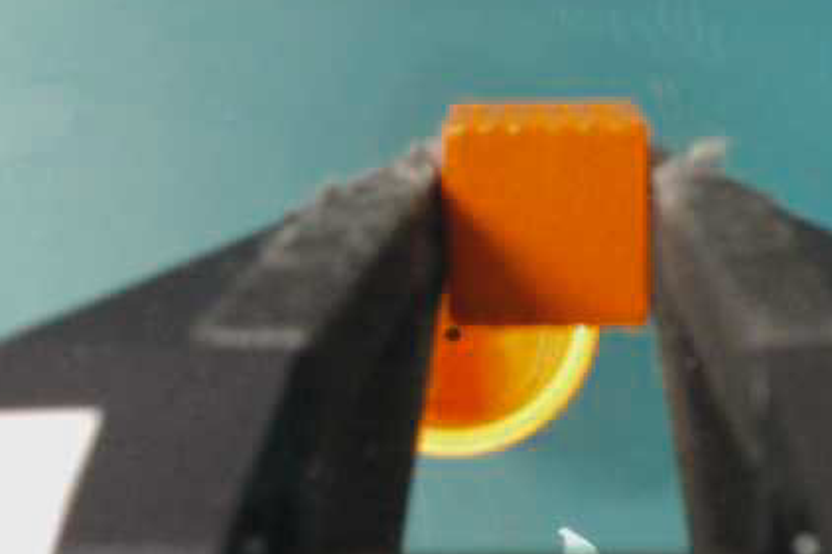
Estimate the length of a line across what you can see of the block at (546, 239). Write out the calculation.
Physical size ≈ 2.4 cm
Endpoints: (546, 103), (546, 324)
Size in the image = 324 - 103 = 221 px
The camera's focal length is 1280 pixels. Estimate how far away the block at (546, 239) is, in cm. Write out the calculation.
Depth = focal length * physical size / size in the image = 1280 * 2.4 / 221 = 13.9 cm
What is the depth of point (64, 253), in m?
0.31
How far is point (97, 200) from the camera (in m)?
0.31
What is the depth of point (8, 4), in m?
0.32
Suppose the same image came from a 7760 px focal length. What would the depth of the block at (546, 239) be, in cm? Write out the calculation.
Depth = focal length * physical size / size in the image = 7760 * 2.4 / 221 = 84.3 cm
